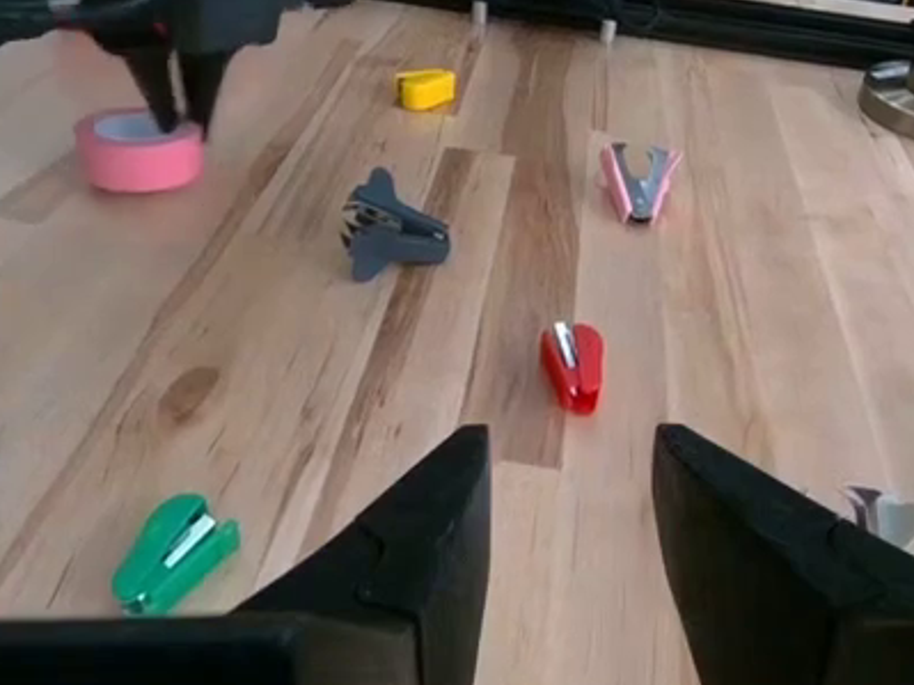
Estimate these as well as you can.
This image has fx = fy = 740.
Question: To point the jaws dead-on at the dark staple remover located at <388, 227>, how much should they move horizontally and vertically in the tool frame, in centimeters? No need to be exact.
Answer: 7 cm to the left, then 3 cm down

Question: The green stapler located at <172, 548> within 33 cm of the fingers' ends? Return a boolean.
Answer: true

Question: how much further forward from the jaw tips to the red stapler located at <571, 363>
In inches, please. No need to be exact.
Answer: 8 in

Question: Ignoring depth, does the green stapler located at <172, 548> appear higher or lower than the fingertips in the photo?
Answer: lower

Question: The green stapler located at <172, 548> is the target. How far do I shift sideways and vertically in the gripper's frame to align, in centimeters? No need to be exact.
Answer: 12 cm to the left, then 9 cm down

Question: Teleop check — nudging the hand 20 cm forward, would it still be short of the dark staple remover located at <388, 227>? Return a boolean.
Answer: true

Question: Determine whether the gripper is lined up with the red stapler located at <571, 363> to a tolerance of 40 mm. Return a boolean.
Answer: false

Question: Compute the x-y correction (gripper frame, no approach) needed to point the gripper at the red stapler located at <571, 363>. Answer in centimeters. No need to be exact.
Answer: 2 cm to the right, then 7 cm down

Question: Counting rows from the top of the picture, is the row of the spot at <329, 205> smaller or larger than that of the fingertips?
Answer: smaller

